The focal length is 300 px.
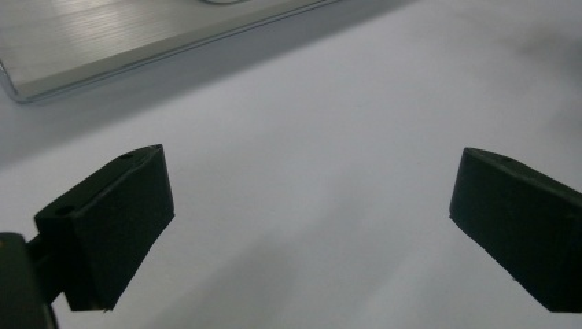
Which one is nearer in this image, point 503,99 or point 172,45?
point 172,45

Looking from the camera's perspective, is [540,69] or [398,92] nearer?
[398,92]

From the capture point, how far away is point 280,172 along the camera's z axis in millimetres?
173

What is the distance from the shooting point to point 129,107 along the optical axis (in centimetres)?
19.1

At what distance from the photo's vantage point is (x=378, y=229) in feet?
0.52

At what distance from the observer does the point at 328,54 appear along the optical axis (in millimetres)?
251

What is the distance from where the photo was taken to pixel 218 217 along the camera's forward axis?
0.499ft

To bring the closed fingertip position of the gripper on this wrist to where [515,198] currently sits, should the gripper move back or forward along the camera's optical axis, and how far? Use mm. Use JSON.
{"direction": "back", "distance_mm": 41}

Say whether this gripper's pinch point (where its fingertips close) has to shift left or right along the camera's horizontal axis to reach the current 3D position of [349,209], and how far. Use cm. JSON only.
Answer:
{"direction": "right", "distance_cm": 2.2}

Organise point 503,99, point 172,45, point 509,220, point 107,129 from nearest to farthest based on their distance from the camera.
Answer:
point 509,220, point 107,129, point 172,45, point 503,99

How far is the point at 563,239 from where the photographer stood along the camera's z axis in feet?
0.20

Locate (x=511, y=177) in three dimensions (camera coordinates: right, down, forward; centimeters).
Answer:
(5.3, 0.3, 7.1)

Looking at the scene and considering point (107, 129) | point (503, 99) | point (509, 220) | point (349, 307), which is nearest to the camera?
point (509, 220)

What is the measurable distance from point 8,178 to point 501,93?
33.8 centimetres

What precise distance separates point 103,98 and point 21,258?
171mm

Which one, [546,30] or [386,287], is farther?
[546,30]

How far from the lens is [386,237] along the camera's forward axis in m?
0.15

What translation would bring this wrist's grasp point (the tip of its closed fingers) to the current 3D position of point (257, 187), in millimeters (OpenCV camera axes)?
(-29, 10, 54)

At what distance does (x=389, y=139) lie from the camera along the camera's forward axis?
199mm

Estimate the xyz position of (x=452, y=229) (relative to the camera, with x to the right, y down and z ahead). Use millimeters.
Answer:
(88, 36, 162)

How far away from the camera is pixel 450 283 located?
144 mm

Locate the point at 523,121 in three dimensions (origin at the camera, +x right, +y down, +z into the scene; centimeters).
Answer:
(17.8, -3.3, 22.6)

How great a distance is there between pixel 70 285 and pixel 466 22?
384 millimetres

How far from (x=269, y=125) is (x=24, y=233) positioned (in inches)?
5.37

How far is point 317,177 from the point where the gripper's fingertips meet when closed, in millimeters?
62

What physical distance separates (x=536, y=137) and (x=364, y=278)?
0.588 feet

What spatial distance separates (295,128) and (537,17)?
0.35m
